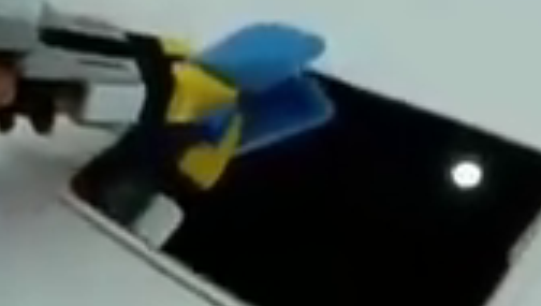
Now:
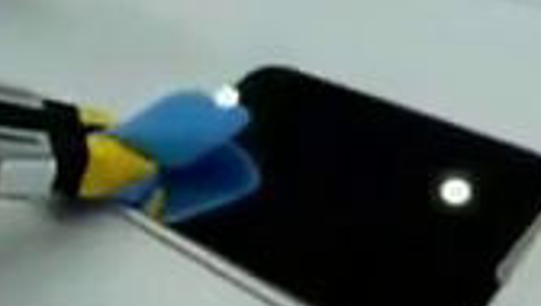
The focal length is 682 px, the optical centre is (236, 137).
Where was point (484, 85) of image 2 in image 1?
[486, 75]
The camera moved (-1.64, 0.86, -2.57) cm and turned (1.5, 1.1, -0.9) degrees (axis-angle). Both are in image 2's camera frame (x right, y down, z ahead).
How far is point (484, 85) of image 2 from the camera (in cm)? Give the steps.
Match in image 1: (486, 75)
Lens distortion: too large to triangulate
Estimated depth ≈ 42.6 cm
